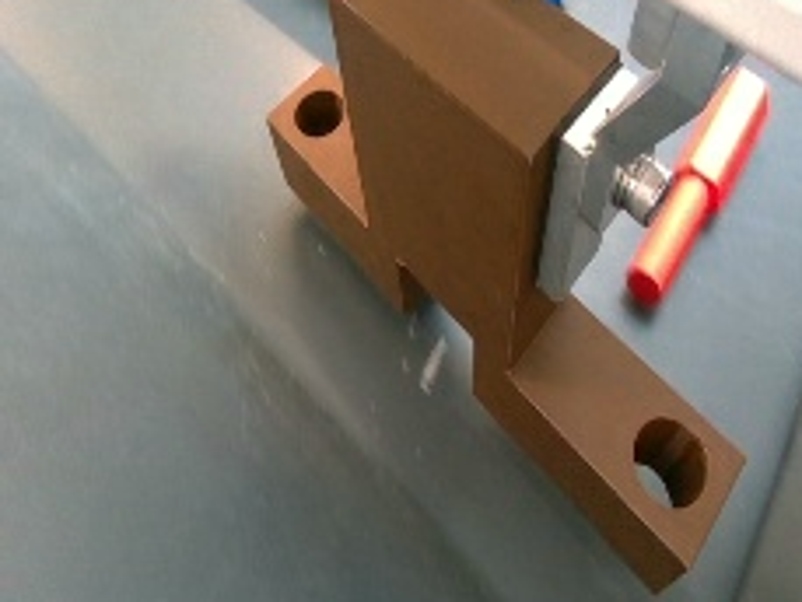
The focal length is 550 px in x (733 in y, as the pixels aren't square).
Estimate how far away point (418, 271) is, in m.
0.166
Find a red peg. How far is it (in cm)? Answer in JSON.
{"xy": [723, 138], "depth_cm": 22.9}
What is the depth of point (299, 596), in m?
0.135
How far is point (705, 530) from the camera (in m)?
0.141
